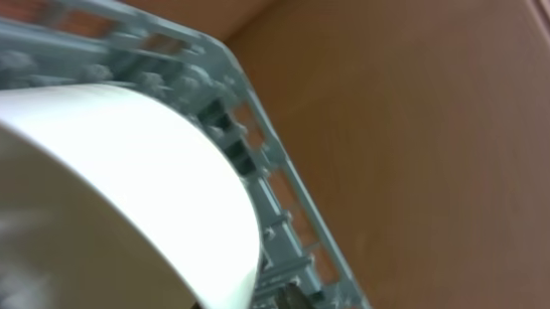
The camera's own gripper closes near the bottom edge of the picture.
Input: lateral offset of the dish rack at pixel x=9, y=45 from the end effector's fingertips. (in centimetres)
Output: For the dish rack at pixel x=9, y=45: 16.5 cm left.
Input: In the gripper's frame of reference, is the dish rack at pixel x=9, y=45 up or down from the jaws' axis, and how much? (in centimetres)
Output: The up/down offset of the dish rack at pixel x=9, y=45 from the tool axis, in the end effector's frame, is 6.3 cm up.
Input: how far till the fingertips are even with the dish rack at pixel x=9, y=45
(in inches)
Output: Approx. 6.5 in.
